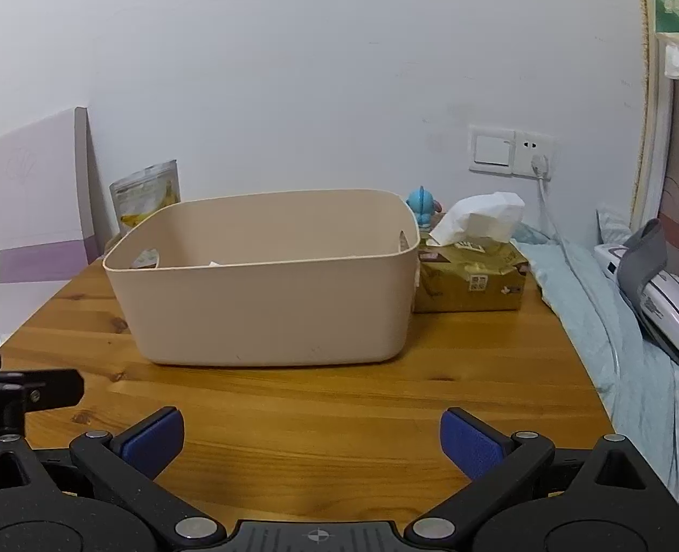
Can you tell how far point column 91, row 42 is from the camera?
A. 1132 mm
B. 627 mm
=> B.
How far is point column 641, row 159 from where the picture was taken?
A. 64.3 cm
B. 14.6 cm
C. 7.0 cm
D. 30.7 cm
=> A.
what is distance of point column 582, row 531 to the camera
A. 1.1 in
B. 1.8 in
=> B.
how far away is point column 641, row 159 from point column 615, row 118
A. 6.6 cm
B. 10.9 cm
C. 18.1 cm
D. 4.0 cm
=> B.
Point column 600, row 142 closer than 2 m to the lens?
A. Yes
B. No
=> A.
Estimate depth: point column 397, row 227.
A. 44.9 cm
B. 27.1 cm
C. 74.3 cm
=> A.
